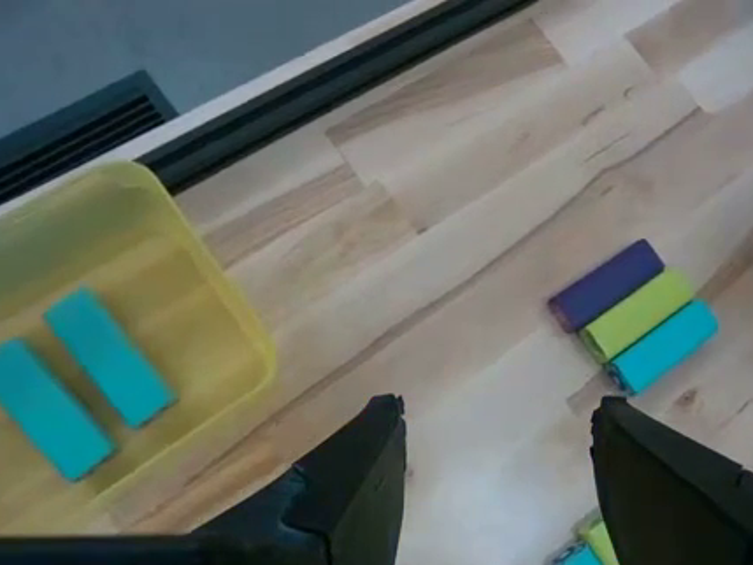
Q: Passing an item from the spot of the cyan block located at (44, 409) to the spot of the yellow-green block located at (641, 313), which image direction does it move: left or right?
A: Right.
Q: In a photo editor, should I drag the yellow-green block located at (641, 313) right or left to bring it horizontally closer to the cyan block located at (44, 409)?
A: Left.
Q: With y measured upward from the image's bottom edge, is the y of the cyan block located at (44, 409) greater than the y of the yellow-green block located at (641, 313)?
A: No.
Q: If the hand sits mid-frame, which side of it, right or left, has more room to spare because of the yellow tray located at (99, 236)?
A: Right.
